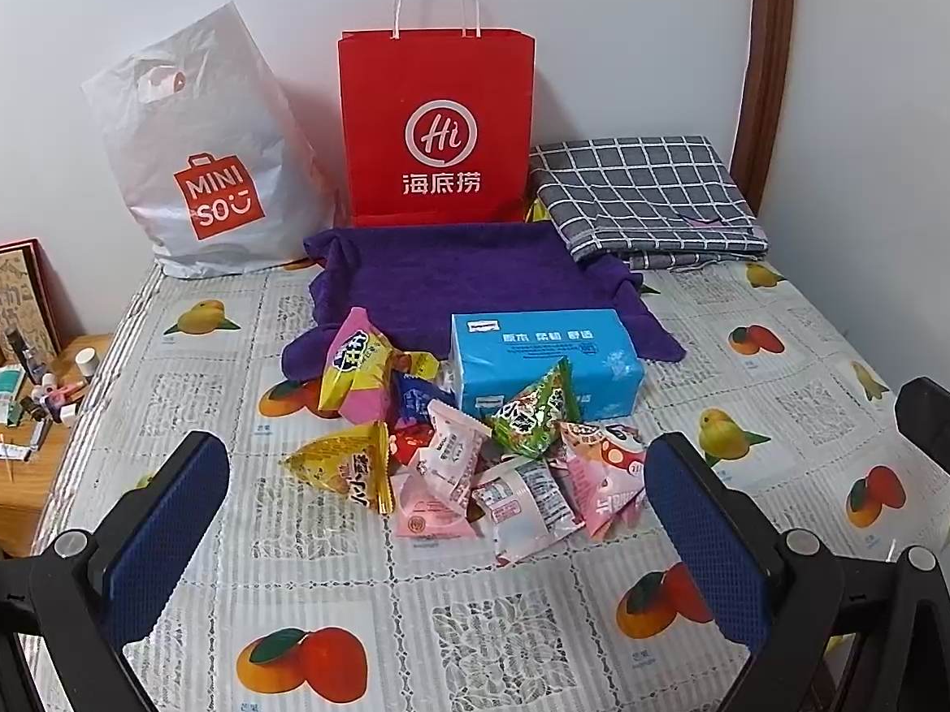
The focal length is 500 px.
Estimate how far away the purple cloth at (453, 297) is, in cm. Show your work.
Real span ≈ 34.6 cm
Endpoints: (312, 305), (639, 288)
Span in the image = √((639 - 312)² + (305 - 288)²) = 327 px
Depth = focal length × real span / span in the image = 500 × 34.6 / 327 = 52.9 cm
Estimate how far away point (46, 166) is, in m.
0.593
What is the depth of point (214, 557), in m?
0.290
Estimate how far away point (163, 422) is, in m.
0.390
